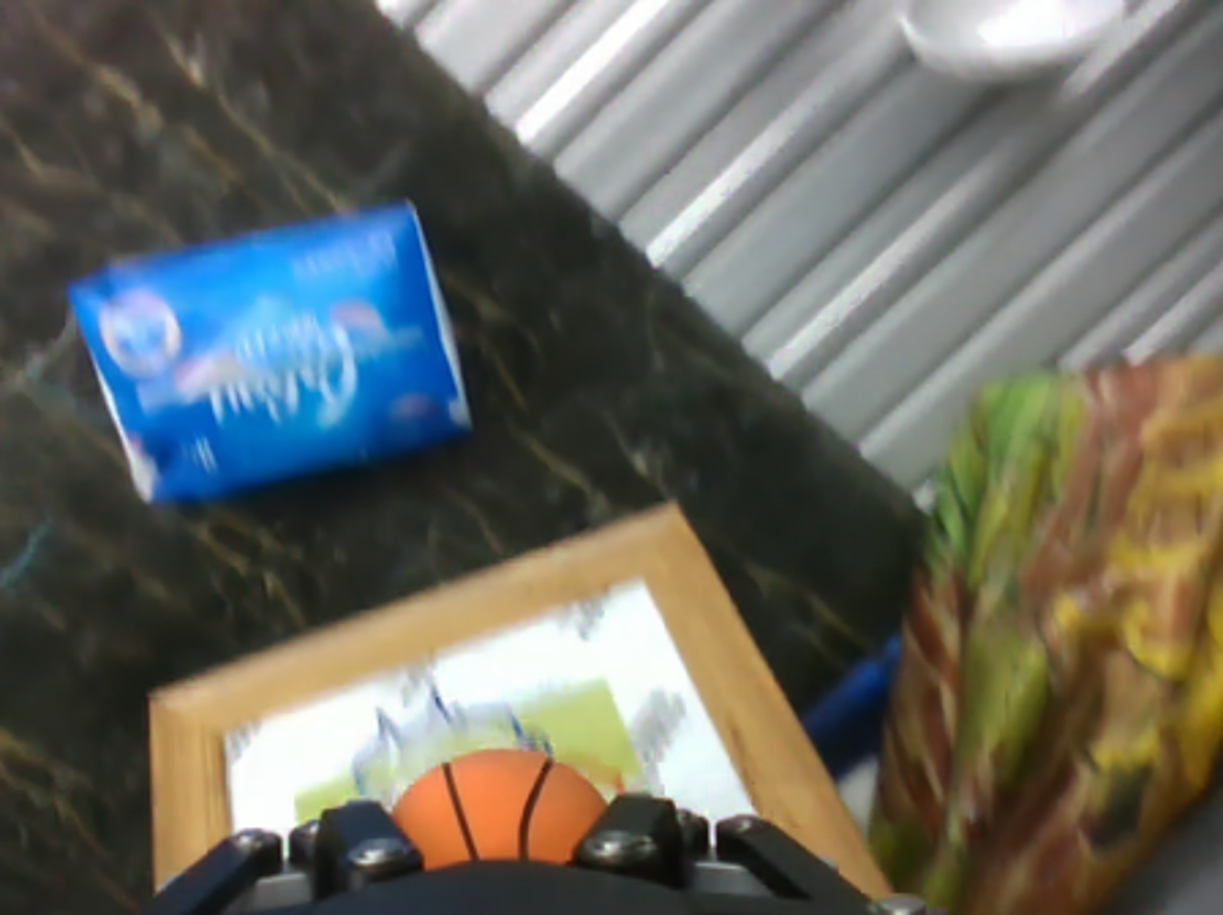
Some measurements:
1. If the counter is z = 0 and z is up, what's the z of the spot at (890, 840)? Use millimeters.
It's 39 mm up.
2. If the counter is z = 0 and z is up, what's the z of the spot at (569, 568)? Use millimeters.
It's 23 mm up.
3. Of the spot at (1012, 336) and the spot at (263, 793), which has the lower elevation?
The spot at (1012, 336) is lower.
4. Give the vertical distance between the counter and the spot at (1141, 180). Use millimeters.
It's 0 mm up.
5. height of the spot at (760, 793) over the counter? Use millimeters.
It's 141 mm up.
